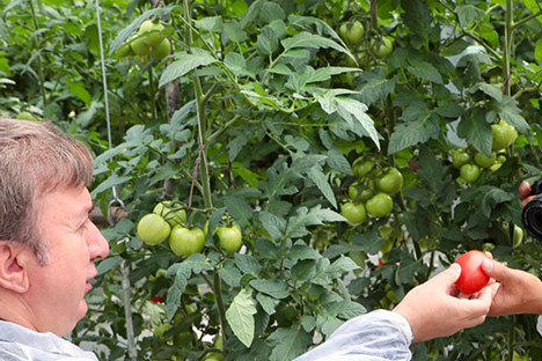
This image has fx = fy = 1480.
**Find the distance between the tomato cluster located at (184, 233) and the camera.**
About 221.9 centimetres.

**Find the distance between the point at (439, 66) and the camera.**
About 245.1 centimetres.

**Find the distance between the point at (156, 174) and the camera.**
About 228.4 centimetres.

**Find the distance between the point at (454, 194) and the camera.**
About 255.0 centimetres.

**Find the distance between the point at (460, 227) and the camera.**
About 260.2 centimetres.

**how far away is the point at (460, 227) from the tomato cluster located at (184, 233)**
About 56.9 centimetres.

